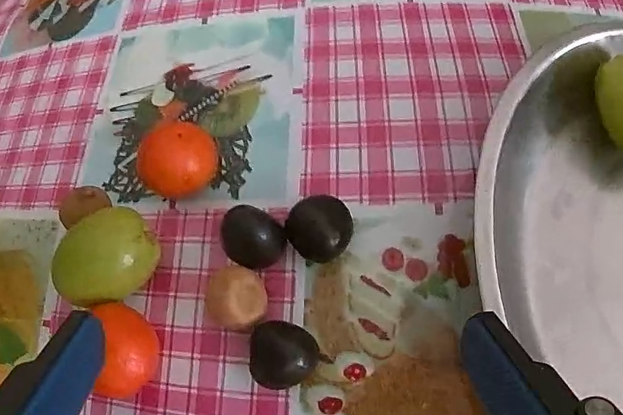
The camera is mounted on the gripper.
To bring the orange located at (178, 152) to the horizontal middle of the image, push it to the right.
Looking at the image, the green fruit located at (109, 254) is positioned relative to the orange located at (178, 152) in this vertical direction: down.
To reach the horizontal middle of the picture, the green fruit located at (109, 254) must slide right.
